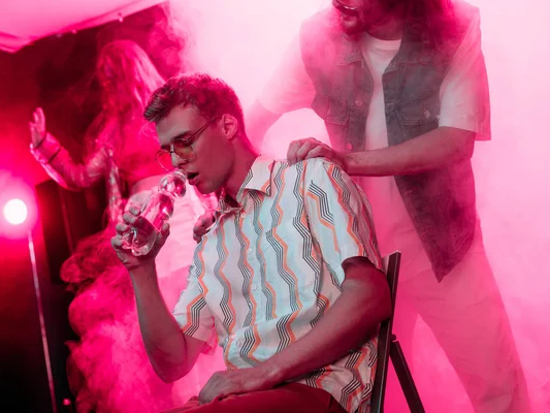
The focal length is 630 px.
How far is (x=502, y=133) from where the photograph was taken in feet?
6.96

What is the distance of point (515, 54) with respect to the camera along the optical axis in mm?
2120

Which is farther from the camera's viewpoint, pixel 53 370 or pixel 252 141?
pixel 53 370

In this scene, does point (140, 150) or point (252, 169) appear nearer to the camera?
point (252, 169)

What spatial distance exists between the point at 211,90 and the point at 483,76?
91 cm

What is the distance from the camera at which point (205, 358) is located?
2855mm

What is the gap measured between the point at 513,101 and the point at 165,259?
5.47 ft

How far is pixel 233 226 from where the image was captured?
1723mm

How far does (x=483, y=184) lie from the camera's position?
7.07 feet

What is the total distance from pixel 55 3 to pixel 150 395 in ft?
6.70

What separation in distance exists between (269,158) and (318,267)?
0.39 m

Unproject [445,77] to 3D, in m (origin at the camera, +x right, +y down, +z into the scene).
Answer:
(0.56, -0.43, 2.09)

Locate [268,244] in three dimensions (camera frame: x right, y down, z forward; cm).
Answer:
(-2, 10, 160)

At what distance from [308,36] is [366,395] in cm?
148

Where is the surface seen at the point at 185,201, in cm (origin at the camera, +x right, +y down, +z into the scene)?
(-41, -2, 290)

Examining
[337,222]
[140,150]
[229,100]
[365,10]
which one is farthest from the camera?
[140,150]

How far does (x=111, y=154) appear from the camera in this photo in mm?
3141

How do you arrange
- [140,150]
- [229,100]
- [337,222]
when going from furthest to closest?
[140,150], [229,100], [337,222]

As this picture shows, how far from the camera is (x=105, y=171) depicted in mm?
3149

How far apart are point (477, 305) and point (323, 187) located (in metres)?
0.85

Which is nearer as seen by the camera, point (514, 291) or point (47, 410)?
point (514, 291)

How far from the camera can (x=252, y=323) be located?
157cm

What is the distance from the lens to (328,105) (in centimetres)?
232
